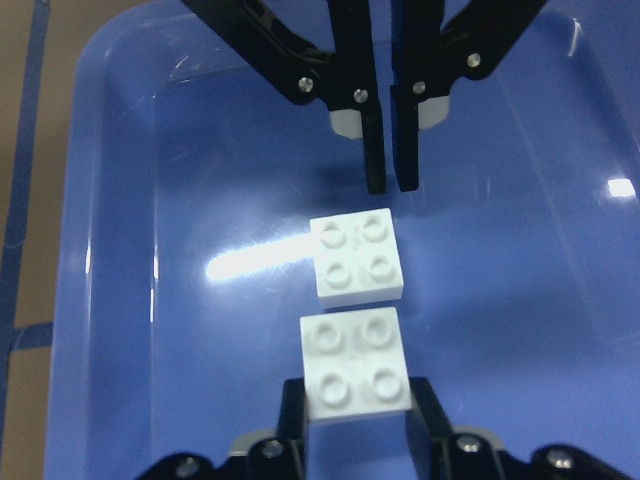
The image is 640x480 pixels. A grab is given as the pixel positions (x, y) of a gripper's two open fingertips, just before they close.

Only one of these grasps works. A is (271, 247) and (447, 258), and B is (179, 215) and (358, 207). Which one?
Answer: A

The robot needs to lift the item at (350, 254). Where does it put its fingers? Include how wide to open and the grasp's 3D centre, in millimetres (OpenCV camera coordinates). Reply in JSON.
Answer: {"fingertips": [[289, 274], [424, 258]], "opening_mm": 54, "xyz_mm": [14, 11, 184]}

